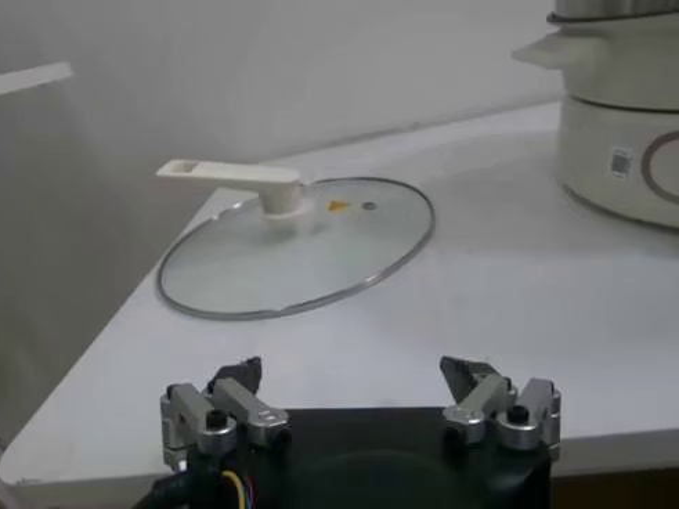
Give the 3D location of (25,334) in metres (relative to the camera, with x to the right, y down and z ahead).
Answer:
(-0.740, 0.187, 1.040)

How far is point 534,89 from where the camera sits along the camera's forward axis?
72.1 cm

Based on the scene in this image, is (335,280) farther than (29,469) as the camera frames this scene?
Yes

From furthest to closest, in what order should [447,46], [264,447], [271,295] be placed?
1. [447,46]
2. [271,295]
3. [264,447]

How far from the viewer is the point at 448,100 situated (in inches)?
29.05

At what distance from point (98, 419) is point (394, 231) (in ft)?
0.93

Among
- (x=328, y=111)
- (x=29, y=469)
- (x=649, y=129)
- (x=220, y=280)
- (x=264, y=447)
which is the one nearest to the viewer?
(x=264, y=447)

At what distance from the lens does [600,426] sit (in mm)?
220

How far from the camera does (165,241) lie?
895mm

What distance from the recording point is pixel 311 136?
2.557 feet

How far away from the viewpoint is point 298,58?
719mm

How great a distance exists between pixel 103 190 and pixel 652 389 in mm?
883

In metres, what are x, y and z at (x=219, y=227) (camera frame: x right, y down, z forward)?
(-0.145, -0.032, 0.543)

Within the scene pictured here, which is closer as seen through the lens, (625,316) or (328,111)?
(625,316)

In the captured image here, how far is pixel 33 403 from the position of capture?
1.16 metres

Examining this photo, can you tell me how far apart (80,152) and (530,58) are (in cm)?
76.8

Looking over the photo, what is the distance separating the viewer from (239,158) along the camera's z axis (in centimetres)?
80.4

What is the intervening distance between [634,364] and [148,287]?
406 mm

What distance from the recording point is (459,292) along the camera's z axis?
337mm

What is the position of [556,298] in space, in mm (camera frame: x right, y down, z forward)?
(145, 29, 309)

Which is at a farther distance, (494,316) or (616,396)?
(494,316)

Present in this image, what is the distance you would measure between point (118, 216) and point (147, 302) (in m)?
0.53

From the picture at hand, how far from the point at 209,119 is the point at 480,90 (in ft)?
1.47
